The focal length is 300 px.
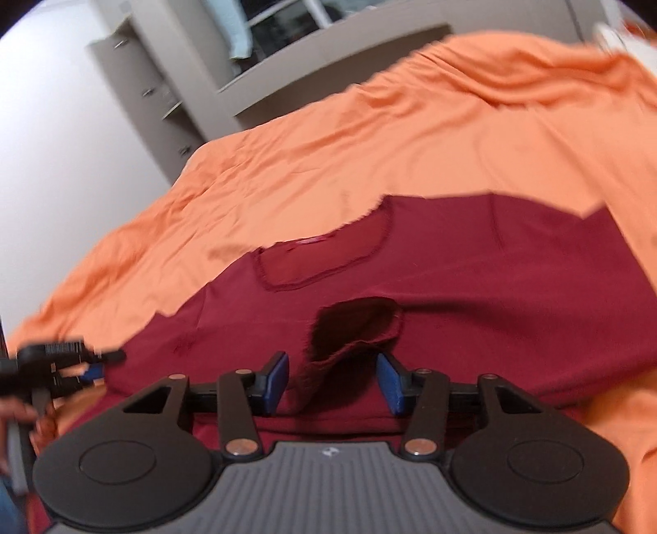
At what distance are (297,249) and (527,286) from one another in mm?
243

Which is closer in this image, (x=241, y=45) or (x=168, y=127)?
(x=241, y=45)

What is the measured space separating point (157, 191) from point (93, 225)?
52.4 centimetres

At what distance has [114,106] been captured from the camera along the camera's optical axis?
1349 mm

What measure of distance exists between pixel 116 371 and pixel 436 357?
1.050 ft

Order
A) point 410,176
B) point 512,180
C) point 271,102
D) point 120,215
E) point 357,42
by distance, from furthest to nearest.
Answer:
point 271,102 > point 120,215 > point 357,42 > point 410,176 > point 512,180

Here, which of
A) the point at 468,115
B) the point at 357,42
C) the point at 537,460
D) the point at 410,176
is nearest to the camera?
the point at 537,460

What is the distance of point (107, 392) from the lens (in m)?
0.25

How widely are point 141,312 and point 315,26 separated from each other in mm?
2357

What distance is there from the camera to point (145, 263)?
68.1 centimetres

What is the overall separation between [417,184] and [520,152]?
142 millimetres

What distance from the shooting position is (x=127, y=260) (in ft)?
2.44

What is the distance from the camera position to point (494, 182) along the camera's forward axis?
11.06 inches

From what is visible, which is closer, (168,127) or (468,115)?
(468,115)

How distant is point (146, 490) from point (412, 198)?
31.4cm

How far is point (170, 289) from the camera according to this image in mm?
474

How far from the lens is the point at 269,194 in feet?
1.99

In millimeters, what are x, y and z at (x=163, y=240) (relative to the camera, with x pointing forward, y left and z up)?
(774, 483, 129)

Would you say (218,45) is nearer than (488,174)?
No

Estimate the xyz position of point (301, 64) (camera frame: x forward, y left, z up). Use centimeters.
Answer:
(133.0, 16.5, 119.2)

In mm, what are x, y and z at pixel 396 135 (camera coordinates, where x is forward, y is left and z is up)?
(511, -120, 277)

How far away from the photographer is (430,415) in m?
0.07

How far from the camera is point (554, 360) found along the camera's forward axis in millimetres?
110
